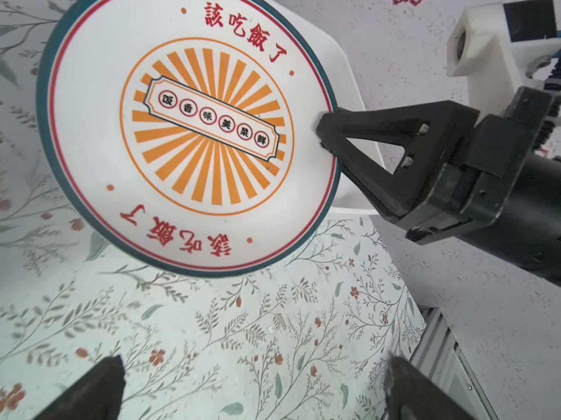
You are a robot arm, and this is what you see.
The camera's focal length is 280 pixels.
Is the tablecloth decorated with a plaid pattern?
No, it has a floral and leaf pattern.
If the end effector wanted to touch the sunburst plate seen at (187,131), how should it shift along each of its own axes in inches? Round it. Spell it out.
Left by two inches, then up by two inches, then forward by four inches
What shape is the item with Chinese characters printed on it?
It is round, though it looks oval from this angle.
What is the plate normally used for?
Serving food
